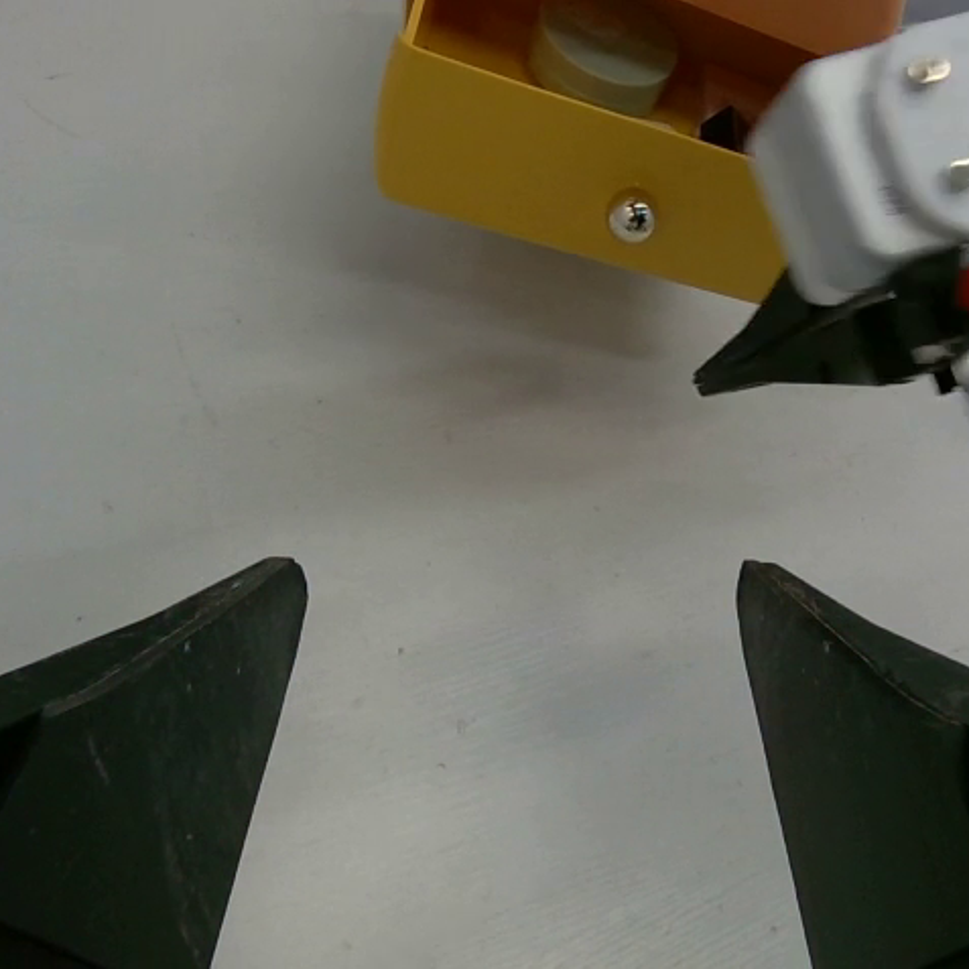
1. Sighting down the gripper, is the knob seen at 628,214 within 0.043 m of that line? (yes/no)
No.
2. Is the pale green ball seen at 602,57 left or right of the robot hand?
Right.
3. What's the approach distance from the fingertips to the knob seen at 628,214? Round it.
0.23 m.
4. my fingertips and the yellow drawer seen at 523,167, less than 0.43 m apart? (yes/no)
Yes.
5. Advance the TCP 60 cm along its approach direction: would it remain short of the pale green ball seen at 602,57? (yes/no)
No.
